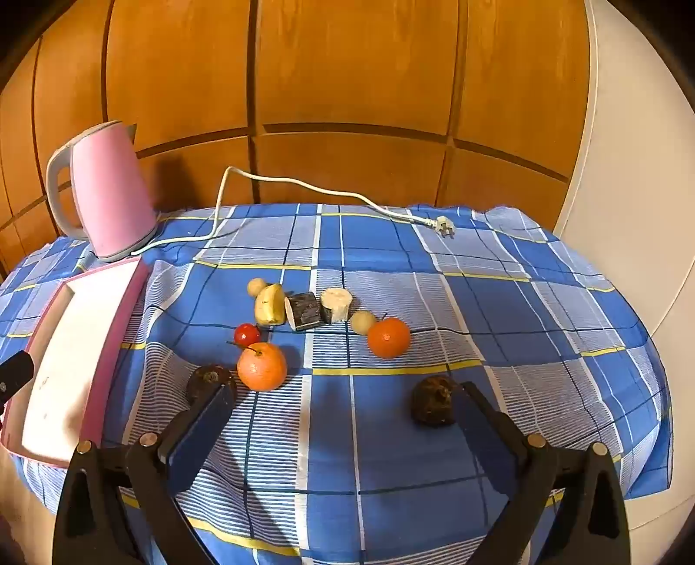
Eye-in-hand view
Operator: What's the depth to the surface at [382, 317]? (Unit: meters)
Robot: 0.284 meters.
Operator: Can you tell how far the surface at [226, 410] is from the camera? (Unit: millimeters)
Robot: 94 millimeters.
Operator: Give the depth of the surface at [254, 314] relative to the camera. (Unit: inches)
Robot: 10.2 inches.
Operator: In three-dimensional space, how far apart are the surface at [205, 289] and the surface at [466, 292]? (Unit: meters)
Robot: 0.326 meters.
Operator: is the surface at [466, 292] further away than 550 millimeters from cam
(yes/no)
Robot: No.
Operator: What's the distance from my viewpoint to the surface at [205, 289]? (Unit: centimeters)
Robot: 29.1 centimeters.
